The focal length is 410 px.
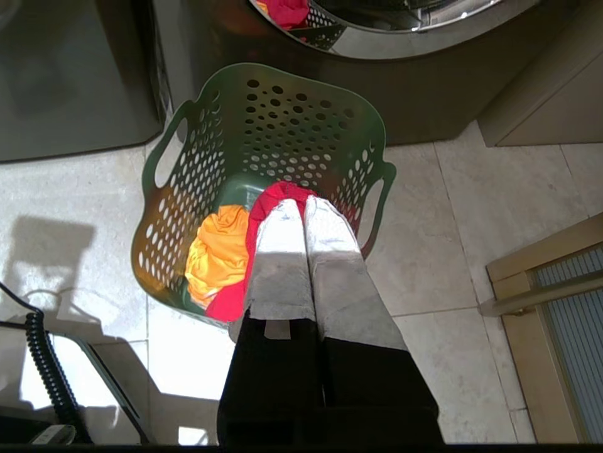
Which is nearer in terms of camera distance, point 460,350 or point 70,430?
point 70,430

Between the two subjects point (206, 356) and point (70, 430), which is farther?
point (206, 356)

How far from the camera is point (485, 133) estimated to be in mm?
964

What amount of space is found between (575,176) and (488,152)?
211 mm

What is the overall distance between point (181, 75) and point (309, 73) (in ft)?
0.69

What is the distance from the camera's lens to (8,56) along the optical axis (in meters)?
0.55

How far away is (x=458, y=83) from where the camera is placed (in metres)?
0.75

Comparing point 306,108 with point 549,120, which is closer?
point 306,108

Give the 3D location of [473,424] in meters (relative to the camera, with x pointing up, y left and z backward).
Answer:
(-0.356, -0.307, -0.746)

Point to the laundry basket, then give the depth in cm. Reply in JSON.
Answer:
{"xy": [267, 164], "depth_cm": 77.1}

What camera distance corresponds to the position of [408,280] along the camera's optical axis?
83.6 centimetres

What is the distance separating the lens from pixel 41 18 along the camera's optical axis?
1.685 ft

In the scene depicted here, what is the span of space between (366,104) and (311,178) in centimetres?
20.7

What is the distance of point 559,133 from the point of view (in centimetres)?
94.9

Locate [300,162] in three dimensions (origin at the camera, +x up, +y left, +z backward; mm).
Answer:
(117, 5, -740)

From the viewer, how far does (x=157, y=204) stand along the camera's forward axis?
21.52 inches

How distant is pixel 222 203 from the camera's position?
803mm

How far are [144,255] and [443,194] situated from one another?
65.5cm
